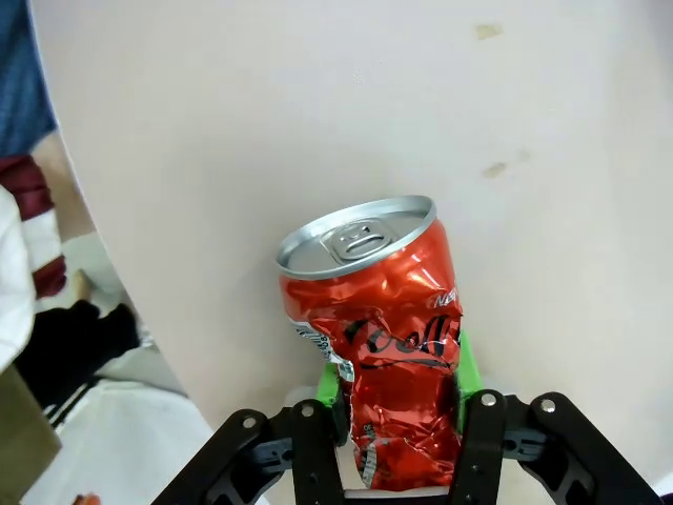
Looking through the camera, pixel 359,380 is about 11 cm away.
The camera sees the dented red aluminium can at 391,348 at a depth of 11 cm.
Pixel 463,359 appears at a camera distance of 12 cm.
